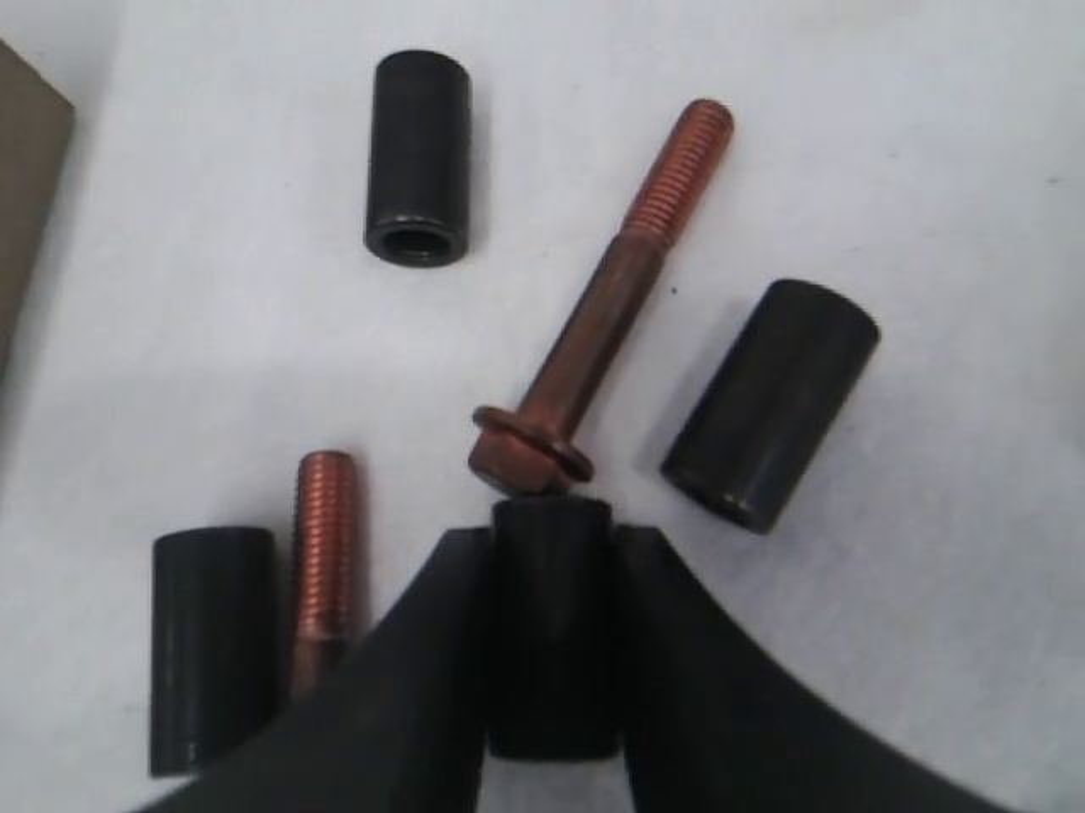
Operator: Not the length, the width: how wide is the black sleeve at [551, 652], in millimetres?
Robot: Something like 15 mm.
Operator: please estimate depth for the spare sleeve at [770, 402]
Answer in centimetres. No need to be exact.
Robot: That's 11 cm.
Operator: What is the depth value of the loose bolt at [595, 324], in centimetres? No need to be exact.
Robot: 12 cm or so.
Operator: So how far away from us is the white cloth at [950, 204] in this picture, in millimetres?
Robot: Estimated at 130 mm.
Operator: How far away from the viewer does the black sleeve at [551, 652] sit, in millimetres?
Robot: Approximately 105 mm.
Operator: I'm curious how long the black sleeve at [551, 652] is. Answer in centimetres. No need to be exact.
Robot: I'd guess 3 cm.
